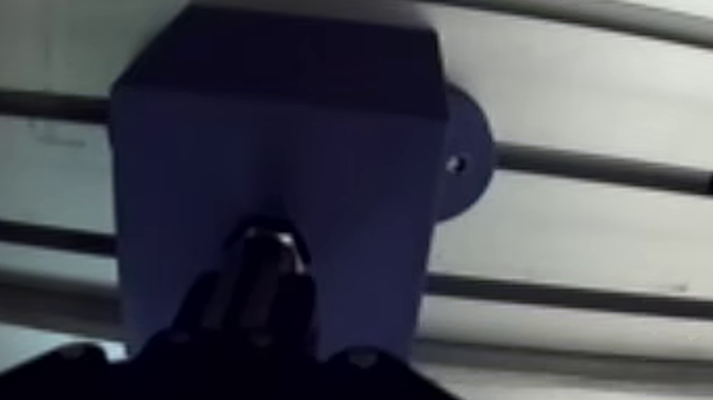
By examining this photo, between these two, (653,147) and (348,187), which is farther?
(653,147)

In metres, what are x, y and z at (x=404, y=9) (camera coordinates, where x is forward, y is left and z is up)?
(0.227, -0.014, 0.055)

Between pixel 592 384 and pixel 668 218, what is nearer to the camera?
pixel 668 218

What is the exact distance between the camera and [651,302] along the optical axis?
277mm

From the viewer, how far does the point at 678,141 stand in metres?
0.241

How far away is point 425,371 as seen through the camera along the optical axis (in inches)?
11.06

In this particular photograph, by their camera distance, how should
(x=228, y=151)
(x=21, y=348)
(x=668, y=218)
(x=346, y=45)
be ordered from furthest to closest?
1. (x=21, y=348)
2. (x=668, y=218)
3. (x=346, y=45)
4. (x=228, y=151)

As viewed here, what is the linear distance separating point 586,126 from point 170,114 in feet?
0.432

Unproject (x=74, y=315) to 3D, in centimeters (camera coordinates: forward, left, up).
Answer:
(27.7, 10.3, -4.1)

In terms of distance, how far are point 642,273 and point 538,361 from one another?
1.97 inches

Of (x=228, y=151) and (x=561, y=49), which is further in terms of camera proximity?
(x=561, y=49)

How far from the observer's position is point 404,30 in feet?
0.739

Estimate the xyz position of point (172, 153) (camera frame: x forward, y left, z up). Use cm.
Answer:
(17.5, 4.1, 1.0)

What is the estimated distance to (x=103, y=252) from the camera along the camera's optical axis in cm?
27.3

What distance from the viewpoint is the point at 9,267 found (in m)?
0.277

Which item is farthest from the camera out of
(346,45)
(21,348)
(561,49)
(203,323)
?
(21,348)

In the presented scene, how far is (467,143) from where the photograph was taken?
0.236m

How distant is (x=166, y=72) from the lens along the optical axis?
177 millimetres

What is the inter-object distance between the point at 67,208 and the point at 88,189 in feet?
0.038

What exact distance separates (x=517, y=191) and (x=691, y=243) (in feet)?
0.216

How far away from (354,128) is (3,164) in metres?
0.148

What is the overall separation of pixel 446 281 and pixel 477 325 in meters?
0.020

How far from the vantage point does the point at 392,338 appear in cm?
19.4
